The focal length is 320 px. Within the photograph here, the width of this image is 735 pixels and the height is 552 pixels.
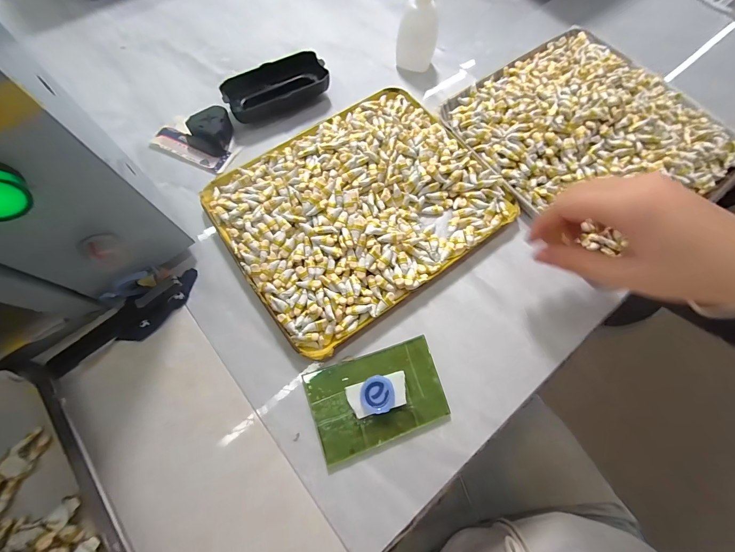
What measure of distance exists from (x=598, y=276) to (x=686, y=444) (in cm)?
105.7

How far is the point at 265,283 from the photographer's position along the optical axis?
27.1cm

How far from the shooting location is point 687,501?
2.780ft

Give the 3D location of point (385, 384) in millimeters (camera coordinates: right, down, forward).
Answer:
(15, 85, 249)

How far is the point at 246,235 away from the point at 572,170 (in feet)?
1.04

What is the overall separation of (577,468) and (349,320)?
0.39 metres

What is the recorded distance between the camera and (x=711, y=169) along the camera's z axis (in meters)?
0.31

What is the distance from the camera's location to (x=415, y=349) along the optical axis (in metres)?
0.26

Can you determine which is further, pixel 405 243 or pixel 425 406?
pixel 405 243

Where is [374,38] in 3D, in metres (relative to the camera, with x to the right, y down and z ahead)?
(0.009, -0.296, 0.394)

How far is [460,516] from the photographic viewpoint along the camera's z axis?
37.0cm

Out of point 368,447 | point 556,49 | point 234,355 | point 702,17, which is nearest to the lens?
point 368,447

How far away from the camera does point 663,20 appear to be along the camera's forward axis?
413 millimetres

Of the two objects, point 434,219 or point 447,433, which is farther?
point 434,219

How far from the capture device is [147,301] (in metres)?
0.27

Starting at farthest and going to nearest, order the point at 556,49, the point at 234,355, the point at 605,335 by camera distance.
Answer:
the point at 605,335 > the point at 556,49 > the point at 234,355

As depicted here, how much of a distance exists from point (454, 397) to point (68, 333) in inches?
12.50

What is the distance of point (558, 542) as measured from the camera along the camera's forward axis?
0.31m

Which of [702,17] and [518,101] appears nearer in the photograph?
[518,101]

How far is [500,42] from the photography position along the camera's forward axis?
40.1 centimetres

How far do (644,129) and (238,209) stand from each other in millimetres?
399

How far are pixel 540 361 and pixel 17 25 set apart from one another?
2.288ft

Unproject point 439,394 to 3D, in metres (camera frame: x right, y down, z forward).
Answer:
(0.057, 0.094, 0.250)
